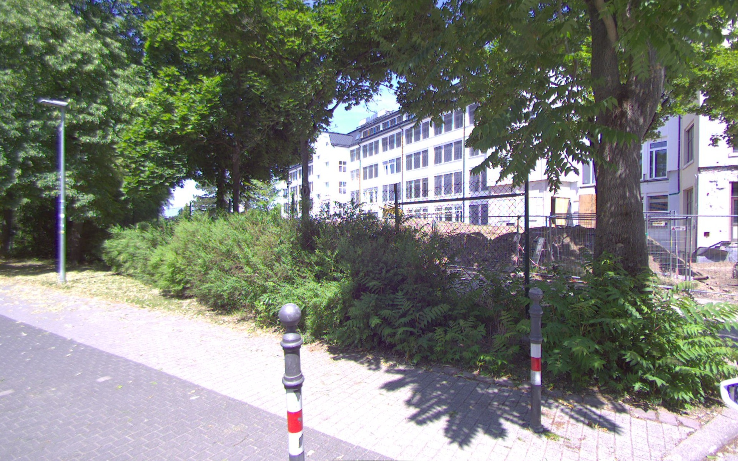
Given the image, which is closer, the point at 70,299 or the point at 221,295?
the point at 221,295

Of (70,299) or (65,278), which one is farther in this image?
(65,278)

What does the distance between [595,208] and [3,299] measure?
34.6ft

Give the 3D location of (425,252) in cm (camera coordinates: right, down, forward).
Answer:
(66, 23, 465)

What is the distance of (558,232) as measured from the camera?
53.3ft

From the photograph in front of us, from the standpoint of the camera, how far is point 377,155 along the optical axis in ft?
211

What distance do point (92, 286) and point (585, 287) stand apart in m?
10.0

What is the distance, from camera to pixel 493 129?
3.39 m

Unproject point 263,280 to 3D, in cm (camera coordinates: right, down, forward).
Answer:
(-161, 68, 564)

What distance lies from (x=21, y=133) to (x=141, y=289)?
750 cm

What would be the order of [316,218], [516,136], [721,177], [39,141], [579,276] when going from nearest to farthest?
[516,136], [579,276], [316,218], [39,141], [721,177]

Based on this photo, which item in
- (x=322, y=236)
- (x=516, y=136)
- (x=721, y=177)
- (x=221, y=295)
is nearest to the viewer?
(x=516, y=136)

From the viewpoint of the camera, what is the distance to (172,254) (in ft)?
26.1

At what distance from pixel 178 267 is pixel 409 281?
5273mm

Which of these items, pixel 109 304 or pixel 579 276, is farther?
pixel 109 304

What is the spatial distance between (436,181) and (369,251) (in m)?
48.5

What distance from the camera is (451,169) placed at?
4942 cm

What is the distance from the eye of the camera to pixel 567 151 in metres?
3.46

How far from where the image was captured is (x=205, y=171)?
12467 mm

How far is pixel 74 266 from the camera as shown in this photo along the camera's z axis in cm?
1304

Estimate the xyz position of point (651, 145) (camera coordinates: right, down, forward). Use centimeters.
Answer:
(2238, -673, 3029)

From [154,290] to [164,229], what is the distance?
164 centimetres

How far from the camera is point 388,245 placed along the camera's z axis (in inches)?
221
